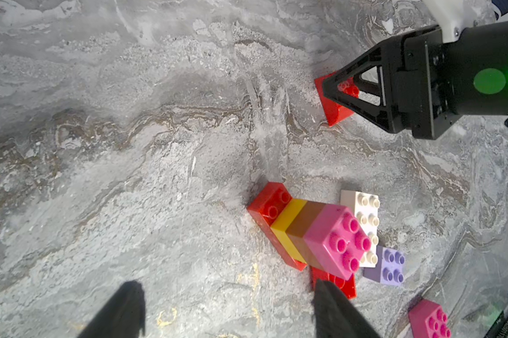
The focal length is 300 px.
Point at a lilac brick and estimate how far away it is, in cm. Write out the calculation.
Position in the image: (389, 274)
Edge pixels: (381, 282), (392, 249)
Apparent size = sqrt((392 - 381)**2 + (282 - 249)**2) = 35 px
Physical size ~ 3.2 cm
Depth = focal length * physical size / apparent size = 300 * 3.2 / 35 = 27.4 cm
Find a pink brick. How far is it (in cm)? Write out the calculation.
Position in the image: (427, 317)
Edge pixels: (411, 328), (447, 320)
Apparent size = sqrt((447 - 411)**2 + (328 - 320)**2) = 37 px
Physical size ~ 3.8 cm
Depth = focal length * physical size / apparent size = 300 * 3.8 / 37 = 30.8 cm
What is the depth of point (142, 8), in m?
0.225
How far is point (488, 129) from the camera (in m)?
0.447
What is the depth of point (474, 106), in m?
0.210
